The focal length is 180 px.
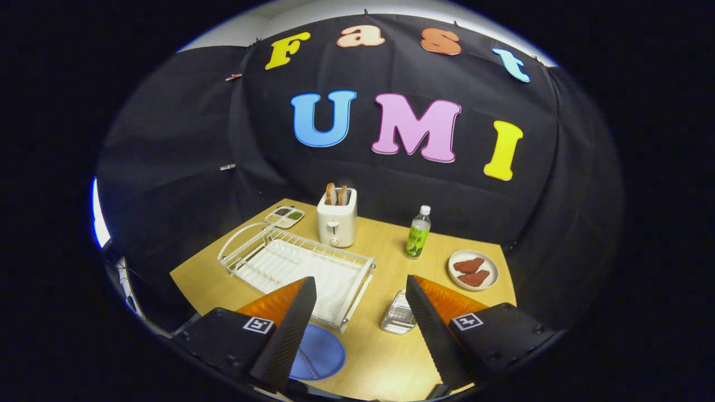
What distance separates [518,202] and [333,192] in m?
0.840

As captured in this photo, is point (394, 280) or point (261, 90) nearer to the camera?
point (394, 280)

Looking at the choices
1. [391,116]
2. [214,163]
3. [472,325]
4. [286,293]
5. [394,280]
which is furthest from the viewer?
[214,163]

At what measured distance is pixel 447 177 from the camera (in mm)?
675

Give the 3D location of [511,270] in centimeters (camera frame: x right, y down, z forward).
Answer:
(82.9, 39.7, 70.3)

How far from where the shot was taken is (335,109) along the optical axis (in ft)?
2.094

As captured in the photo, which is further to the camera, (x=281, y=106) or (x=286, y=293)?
(x=281, y=106)

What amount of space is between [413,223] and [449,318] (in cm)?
46.1

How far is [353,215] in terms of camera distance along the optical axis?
578mm

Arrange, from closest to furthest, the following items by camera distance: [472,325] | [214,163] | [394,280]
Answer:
[472,325], [394,280], [214,163]

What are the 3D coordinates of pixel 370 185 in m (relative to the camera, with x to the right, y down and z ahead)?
(0.034, -0.114, 0.776)

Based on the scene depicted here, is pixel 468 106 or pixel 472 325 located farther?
pixel 468 106

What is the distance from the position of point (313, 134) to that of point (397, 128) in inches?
14.12

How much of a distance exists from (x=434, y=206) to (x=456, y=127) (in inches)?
15.40

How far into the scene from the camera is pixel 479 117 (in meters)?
0.515

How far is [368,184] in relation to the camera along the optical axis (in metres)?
0.777

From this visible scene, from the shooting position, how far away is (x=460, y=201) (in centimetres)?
71.1

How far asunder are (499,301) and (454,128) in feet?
2.290

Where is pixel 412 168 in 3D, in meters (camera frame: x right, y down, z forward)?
(0.198, -0.183, 0.696)

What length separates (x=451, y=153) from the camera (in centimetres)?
62.1

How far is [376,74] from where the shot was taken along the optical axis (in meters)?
0.527

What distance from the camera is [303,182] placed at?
85.7 centimetres

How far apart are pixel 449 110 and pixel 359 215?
0.655 metres
